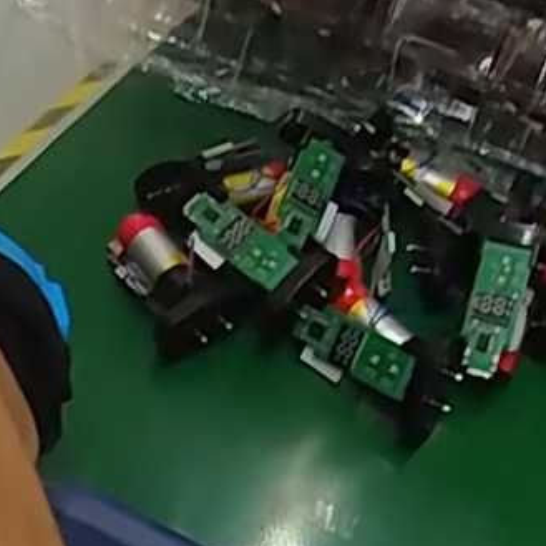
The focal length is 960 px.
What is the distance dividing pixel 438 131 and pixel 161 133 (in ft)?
0.394

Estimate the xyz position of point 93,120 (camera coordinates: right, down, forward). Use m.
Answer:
(-0.083, -0.070, 0.440)

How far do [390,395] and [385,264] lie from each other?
5.3 centimetres

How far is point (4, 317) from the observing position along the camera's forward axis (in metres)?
0.185

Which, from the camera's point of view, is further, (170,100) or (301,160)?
(170,100)

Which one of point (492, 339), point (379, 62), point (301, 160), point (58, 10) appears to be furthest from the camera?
point (58, 10)

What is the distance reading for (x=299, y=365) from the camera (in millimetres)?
308

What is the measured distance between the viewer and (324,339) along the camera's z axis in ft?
0.985

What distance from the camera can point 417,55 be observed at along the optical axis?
1.140ft

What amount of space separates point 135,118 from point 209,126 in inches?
1.70

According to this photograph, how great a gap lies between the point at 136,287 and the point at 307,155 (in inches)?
2.89

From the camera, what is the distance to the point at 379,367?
0.957 feet

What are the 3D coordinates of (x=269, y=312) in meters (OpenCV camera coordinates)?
(-0.001, 0.013, 0.306)

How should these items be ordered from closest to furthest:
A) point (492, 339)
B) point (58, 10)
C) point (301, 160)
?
1. point (492, 339)
2. point (301, 160)
3. point (58, 10)

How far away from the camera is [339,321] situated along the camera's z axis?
0.979 ft

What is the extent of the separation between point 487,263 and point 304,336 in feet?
0.203

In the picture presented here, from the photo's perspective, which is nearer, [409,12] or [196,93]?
[409,12]

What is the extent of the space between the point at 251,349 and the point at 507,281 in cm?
8.3

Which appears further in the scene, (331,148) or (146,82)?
(146,82)

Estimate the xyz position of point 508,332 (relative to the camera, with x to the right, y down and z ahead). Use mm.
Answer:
(72, 18, 300)

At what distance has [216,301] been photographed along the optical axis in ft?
0.983

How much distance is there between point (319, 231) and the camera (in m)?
0.326

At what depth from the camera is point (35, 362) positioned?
0.610 ft
